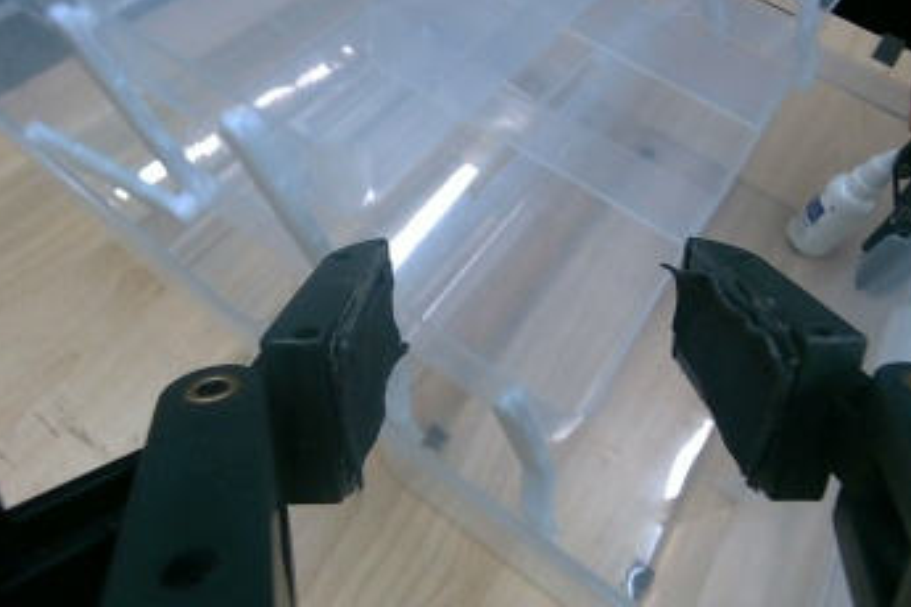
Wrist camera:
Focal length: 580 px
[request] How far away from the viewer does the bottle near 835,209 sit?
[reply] 34.6 cm
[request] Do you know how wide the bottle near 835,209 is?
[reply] 2.9 cm
